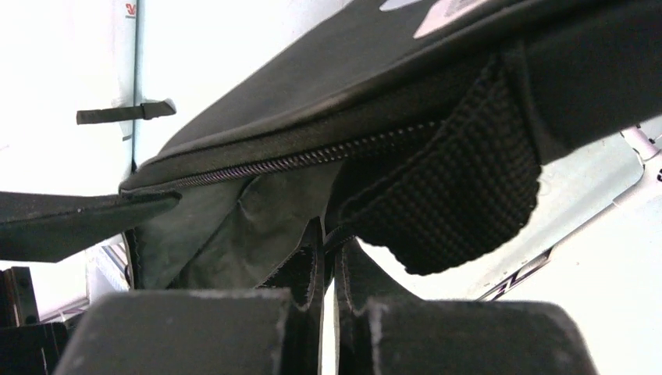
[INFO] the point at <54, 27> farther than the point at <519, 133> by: 44.8 centimetres
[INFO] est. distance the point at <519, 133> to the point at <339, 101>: 4.2 centimetres
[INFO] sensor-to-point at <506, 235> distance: 8.4 centimetres
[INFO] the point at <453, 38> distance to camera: 7.1 centimetres
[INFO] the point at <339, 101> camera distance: 8.5 centimetres
